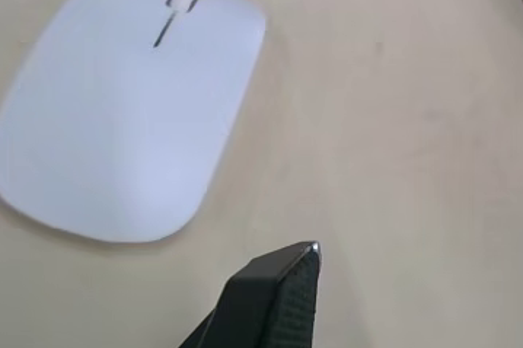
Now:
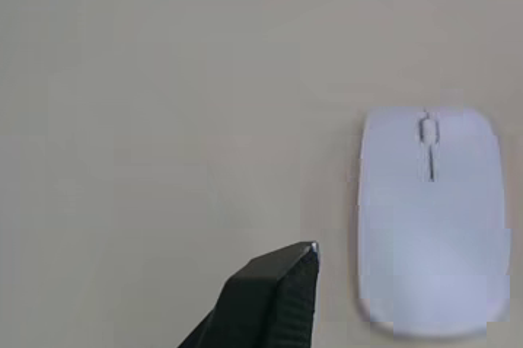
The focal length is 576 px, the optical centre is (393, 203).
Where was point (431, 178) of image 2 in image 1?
[156, 45]
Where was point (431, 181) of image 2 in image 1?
[155, 48]
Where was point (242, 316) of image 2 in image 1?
on the gripper
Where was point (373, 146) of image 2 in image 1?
out of view
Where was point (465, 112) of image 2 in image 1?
[240, 0]
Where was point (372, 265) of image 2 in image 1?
[14, 113]
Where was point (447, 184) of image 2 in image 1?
[174, 58]
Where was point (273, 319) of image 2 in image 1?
on the gripper
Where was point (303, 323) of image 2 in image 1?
on the gripper
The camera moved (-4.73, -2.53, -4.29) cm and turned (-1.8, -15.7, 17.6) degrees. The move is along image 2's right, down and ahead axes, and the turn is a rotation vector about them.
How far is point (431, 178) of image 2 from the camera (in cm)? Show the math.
Same point in image 1: (156, 45)
Lens distortion: small
With the camera's turn undone = (156, 45) rotated by (1.8, 15.7, -17.6) degrees = (287, 89)
Parallax in x = 287 − 431 = -144 px
Pixels from centre = 287 − 393 = -106 px
Depth = (focal length × move right − pixels from centre × move ahead) ÷ parallax = (576 × (-4.73) − (-106) × (-4.29)) ÷ (-144) = (-2724.48 − 454.74) ÷ (-144) = -3179.22 ÷ (-144) = 22.1 cm
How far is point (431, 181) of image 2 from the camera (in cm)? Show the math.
Same point in image 1: (155, 48)
Lens distortion: small
With the camera's turn undone = (155, 48) rotated by (1.8, 15.7, -17.6) degrees = (287, 92)
Parallax in x = 287 − 431 = -144 px
Pixels from centre = 287 − 393 = -106 px
Depth = (focal length × move right − pixels from centre × move ahead) ÷ parallax = (576 × (-4.73) − (-106) × (-4.29)) ÷ (-144) = (-2724.48 − 454.74) ÷ (-144) = -3179.22 ÷ (-144) = 22.1 cm
